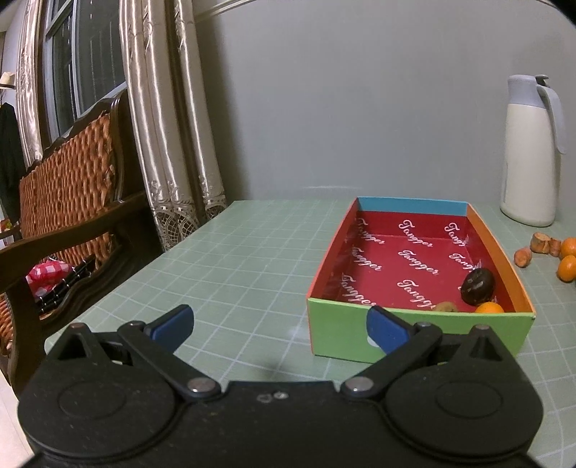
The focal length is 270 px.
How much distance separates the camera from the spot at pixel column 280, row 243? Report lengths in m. About 0.399 m from the camera.
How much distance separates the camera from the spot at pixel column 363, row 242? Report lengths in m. About 0.359 m from the camera.
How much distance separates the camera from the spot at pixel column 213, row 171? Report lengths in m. About 0.617 m from the camera.
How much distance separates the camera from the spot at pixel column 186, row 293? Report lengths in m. About 0.306 m from the camera.
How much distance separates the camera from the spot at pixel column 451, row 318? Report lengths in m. About 0.134 m from the camera.
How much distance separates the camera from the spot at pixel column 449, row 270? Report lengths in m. About 0.267 m from the camera.
